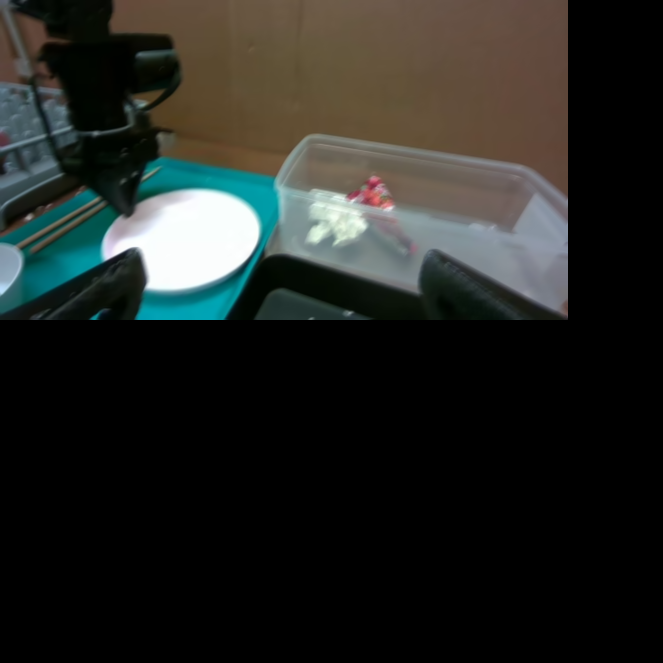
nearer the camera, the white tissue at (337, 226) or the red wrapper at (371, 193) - the white tissue
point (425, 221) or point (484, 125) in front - point (425, 221)
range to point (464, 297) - 0.073 m
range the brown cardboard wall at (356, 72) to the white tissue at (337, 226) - 0.342 m
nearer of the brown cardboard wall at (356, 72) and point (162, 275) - point (162, 275)
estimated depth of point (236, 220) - 0.410 m
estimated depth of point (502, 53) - 0.462 m
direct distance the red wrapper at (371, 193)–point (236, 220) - 0.200 m
